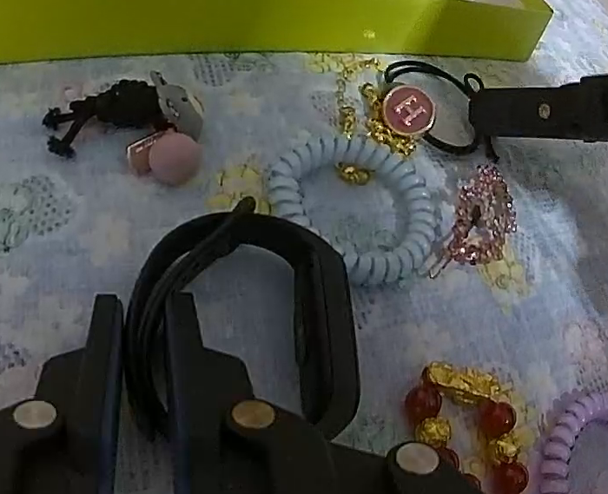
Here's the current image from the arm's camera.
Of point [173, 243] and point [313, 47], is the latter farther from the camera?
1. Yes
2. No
1

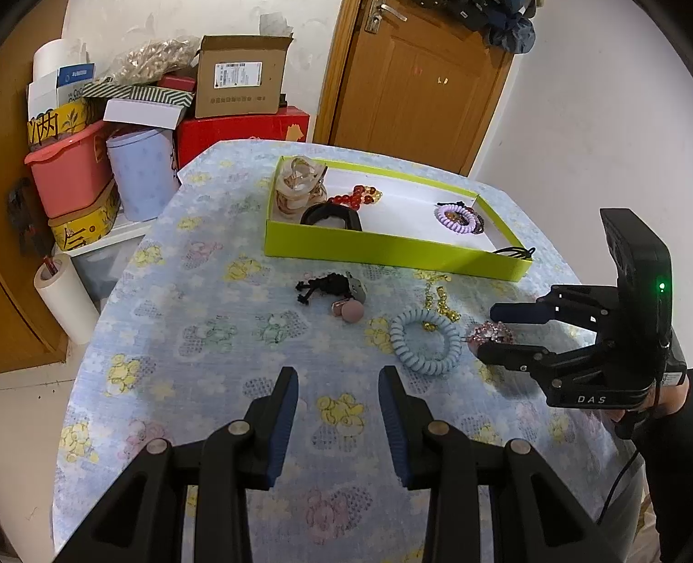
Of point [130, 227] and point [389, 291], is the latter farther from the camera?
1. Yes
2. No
2

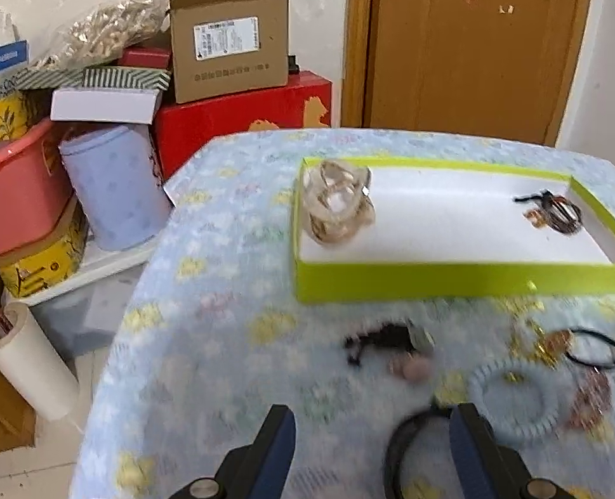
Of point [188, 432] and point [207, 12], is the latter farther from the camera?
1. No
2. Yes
2

